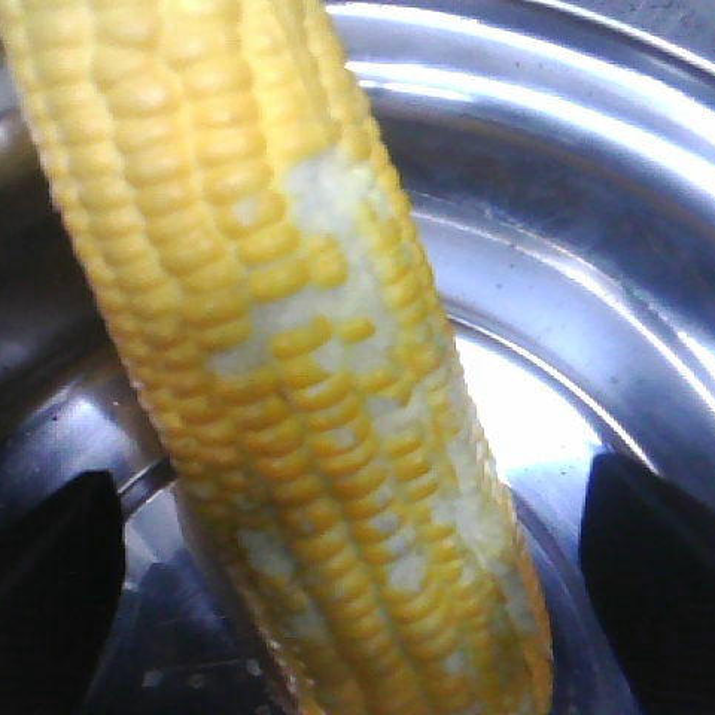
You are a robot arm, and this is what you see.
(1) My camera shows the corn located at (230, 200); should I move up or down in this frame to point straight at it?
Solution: up
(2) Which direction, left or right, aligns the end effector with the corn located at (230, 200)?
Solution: left
